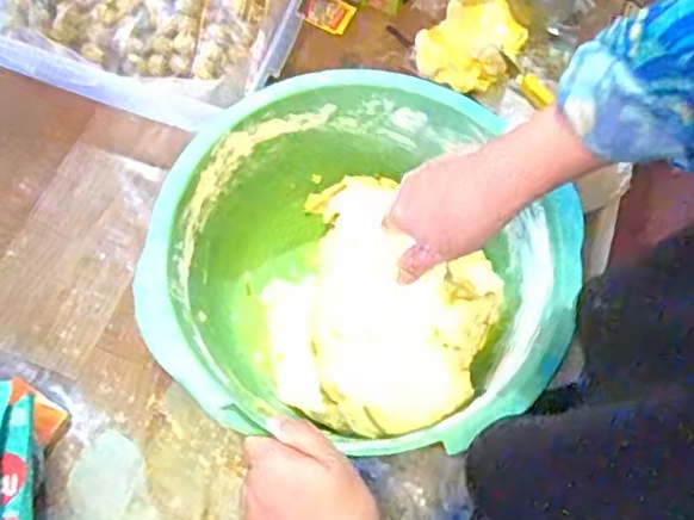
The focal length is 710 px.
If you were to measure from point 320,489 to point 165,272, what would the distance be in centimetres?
17.6

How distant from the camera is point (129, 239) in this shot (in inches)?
23.65

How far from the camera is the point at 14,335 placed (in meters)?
0.558

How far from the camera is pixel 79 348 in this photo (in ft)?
1.840

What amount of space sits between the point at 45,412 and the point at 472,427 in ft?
0.995

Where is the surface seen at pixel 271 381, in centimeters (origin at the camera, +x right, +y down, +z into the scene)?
(-5.8, 9.3, 54.3)

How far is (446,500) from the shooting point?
0.530 meters

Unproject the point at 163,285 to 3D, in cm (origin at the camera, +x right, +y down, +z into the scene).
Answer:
(-12.1, 1.7, 46.7)

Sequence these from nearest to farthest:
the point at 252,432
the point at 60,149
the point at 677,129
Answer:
1. the point at 677,129
2. the point at 252,432
3. the point at 60,149

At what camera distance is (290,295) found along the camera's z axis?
576mm

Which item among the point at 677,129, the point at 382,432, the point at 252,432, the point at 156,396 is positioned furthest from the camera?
the point at 156,396

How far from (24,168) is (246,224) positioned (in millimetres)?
207

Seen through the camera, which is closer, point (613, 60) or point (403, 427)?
point (613, 60)

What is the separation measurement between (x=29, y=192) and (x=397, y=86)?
0.331 metres

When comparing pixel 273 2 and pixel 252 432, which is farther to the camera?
pixel 273 2

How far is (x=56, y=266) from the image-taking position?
589mm

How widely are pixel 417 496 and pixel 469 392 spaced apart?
9.9 centimetres

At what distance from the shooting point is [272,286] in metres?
0.584

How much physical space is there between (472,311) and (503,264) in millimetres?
67

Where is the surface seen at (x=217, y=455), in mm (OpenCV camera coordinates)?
(-98, 148, 536)

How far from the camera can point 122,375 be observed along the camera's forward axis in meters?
0.555

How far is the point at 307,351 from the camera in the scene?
21.48 inches
